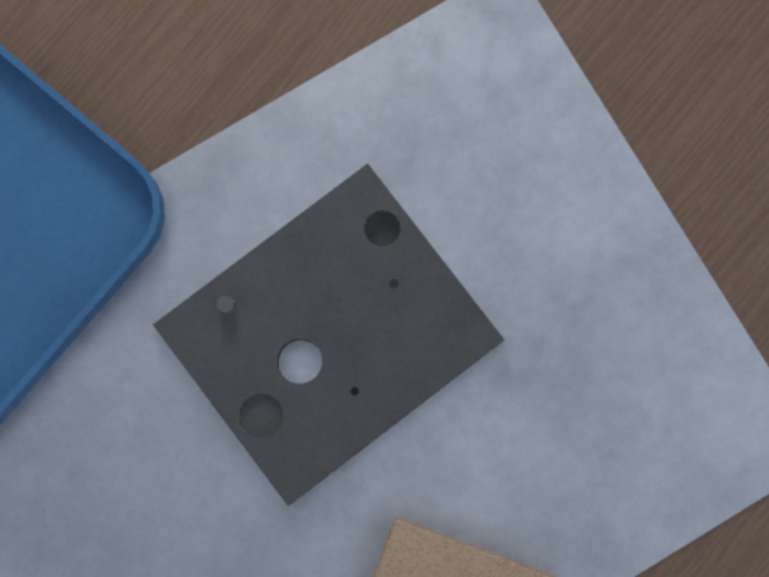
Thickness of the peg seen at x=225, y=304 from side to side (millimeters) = 10
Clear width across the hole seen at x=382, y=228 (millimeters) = 23
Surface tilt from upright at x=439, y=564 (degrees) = 90
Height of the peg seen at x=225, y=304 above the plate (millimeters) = 13
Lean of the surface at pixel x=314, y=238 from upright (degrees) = 90
